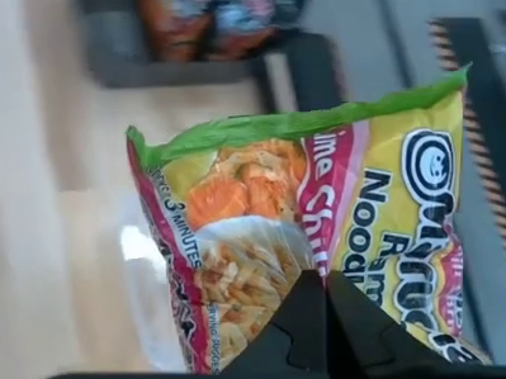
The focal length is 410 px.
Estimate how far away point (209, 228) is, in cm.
11.4
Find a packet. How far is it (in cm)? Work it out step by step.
Position in the image: (285, 193)
Endpoints: (155, 238), (450, 217)
Span in the image = √((450 − 155)² + (238 − 217)²) = 296 px
Actual span ≈ 8.4 cm
Depth = focal length × actual span ÷ span in the image = 410 × 8.4 ÷ 296 = 11.6 cm
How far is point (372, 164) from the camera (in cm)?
11.4
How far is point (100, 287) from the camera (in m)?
0.367
